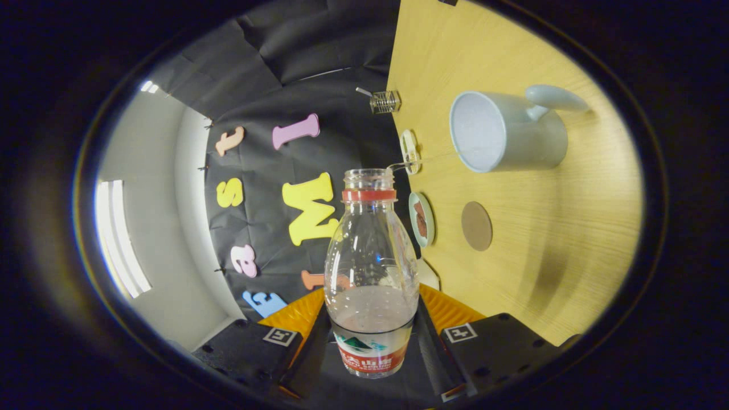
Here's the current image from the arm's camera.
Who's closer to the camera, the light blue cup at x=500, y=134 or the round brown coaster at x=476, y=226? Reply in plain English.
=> Between the round brown coaster at x=476, y=226 and the light blue cup at x=500, y=134, the nearer to the camera turns out to be the light blue cup.
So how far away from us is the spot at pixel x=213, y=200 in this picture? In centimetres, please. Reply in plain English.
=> The camera is separated from the spot at pixel x=213, y=200 by 95 cm.
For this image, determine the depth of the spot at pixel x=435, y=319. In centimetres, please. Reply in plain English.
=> The depth of the spot at pixel x=435, y=319 is 8 cm.
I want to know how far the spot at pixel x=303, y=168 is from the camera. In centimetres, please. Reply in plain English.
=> From the lens, the spot at pixel x=303, y=168 is about 87 cm away.
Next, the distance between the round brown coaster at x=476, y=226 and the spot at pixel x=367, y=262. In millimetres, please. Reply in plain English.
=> Between the round brown coaster at x=476, y=226 and the spot at pixel x=367, y=262, the distance is 299 mm.
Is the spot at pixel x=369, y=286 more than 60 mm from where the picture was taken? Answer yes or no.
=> Yes.
